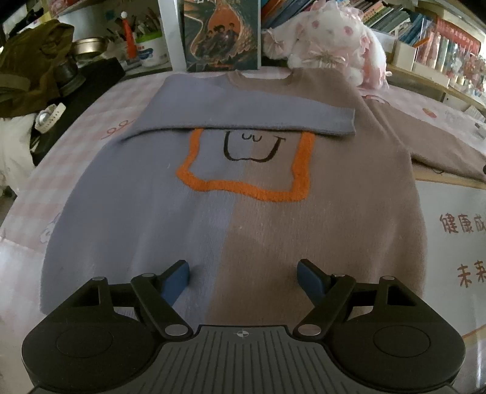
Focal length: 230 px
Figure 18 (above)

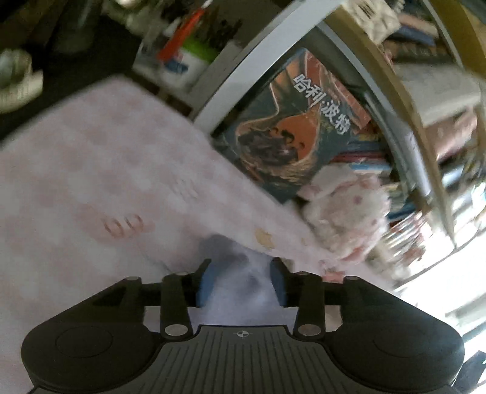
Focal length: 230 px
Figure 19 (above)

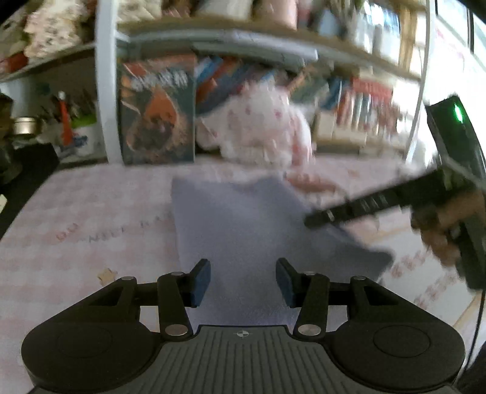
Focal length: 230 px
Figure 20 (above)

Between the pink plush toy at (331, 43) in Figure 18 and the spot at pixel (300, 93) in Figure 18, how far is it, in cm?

Best guess: 14.2 cm.

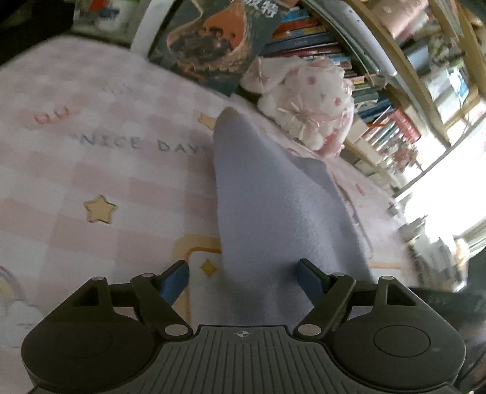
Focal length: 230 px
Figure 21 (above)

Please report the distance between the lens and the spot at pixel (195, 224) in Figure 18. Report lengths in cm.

The depth is 18.0 cm.

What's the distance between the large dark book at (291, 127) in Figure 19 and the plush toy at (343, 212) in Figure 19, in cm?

About 19.5 cm.

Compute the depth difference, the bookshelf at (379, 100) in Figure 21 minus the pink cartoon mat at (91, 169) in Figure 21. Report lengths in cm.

36.6 cm farther.

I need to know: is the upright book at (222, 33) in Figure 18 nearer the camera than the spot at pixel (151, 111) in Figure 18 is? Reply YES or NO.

NO

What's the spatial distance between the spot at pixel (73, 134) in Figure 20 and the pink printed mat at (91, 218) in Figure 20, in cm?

Roughly 32.1 cm in a straight line.

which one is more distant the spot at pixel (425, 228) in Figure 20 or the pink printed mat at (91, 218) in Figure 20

It would be the pink printed mat at (91, 218) in Figure 20.

